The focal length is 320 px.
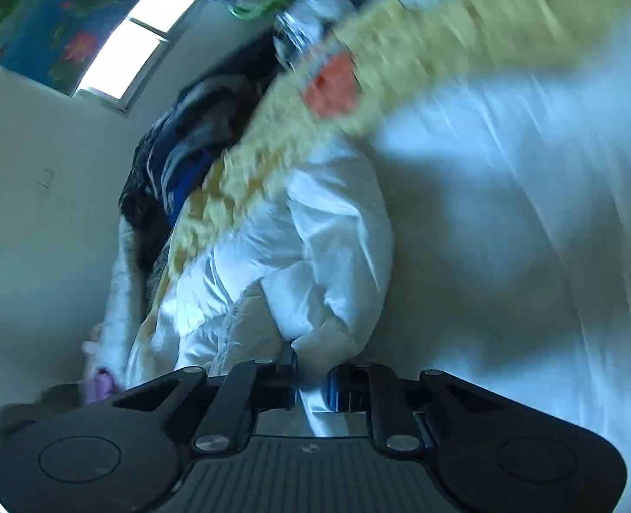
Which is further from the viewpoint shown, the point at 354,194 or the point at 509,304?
the point at 354,194

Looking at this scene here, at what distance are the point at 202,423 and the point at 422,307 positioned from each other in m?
0.122

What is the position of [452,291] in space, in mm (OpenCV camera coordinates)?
(66, 16, 145)

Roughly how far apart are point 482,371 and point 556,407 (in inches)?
1.50

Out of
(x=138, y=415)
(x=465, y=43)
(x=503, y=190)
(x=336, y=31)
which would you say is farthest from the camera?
(x=336, y=31)

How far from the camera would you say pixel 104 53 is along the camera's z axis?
137.0 centimetres

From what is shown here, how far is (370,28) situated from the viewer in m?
0.316

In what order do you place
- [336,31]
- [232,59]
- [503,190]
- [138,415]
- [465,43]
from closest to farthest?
[138,415] → [503,190] → [465,43] → [336,31] → [232,59]

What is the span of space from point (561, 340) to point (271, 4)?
194.1 cm

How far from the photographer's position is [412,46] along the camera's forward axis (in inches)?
9.49

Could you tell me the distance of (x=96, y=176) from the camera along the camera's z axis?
1.580m

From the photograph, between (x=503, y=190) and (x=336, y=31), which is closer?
(x=503, y=190)

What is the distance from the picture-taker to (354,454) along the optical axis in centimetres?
5.4

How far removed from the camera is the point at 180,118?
502 mm

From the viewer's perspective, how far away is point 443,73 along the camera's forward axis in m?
0.202

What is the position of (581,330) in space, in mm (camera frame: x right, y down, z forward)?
(102, 27, 91)

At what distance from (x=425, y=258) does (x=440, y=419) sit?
0.110 metres

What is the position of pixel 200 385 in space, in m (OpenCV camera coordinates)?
(-0.030, 0.034, 0.077)

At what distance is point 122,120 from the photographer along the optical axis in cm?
157.0

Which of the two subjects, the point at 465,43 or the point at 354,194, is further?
the point at 465,43

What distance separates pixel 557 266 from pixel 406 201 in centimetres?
10.0

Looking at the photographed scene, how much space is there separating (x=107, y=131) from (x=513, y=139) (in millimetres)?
2052

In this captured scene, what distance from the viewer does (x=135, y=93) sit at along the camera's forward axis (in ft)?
5.116
